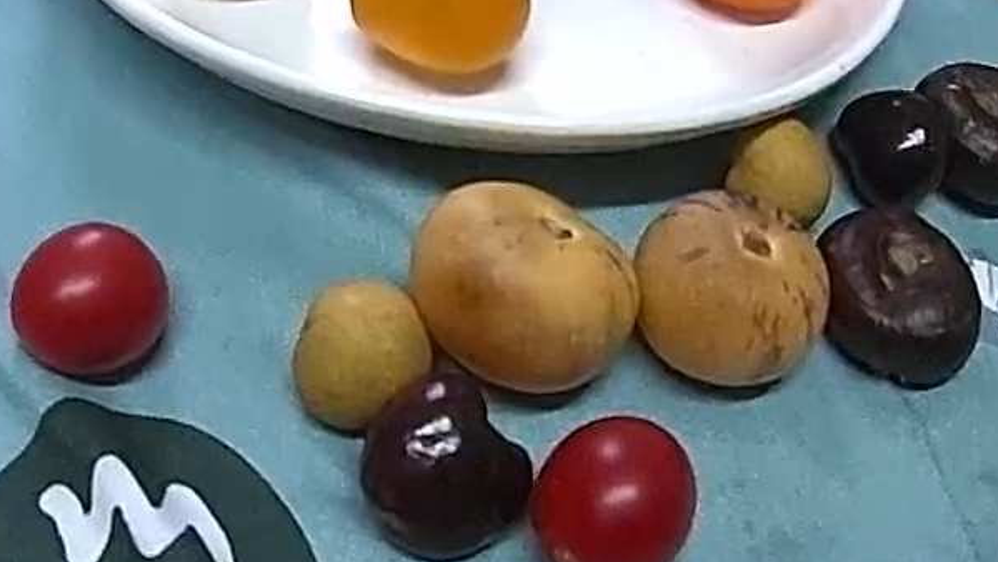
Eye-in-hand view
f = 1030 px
Is the small red fruit at x=90, y=297 small enough across to fit a 5 centimetres opening? Yes or no?
=> Yes.
closer one? the large oval white plate / the small red fruit at x=90, y=297
Use a full sentence.
=> For the large oval white plate versus the small red fruit at x=90, y=297, closer to the camera is the small red fruit.
